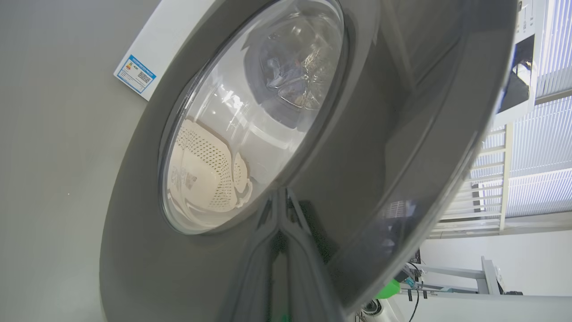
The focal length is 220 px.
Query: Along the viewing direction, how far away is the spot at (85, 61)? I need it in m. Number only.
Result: 0.516
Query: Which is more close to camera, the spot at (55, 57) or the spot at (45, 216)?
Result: spot at (45, 216)
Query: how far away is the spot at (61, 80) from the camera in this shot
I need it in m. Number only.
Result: 0.471
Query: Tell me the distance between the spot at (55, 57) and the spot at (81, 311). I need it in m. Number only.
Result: 0.554
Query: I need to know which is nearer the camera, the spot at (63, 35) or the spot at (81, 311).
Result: spot at (81, 311)
